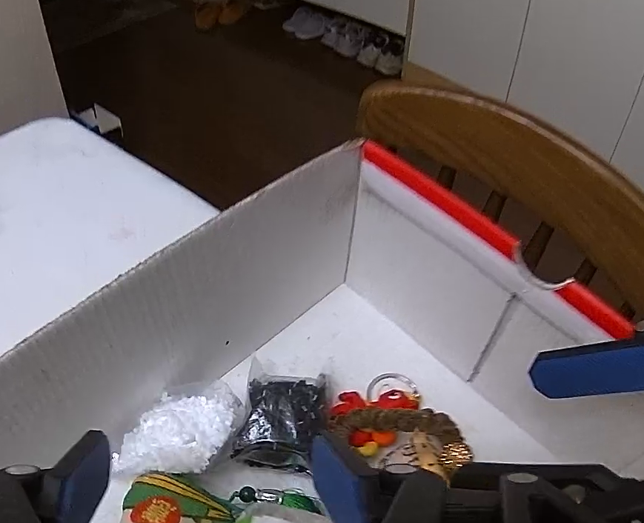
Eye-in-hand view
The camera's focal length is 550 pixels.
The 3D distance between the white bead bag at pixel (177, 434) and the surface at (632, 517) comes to 20.0 cm.
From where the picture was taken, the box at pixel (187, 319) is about 24.5 cm away.
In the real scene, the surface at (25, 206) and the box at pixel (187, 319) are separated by 22.7 cm, point to point.
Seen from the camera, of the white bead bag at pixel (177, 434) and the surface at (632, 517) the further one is the white bead bag at pixel (177, 434).
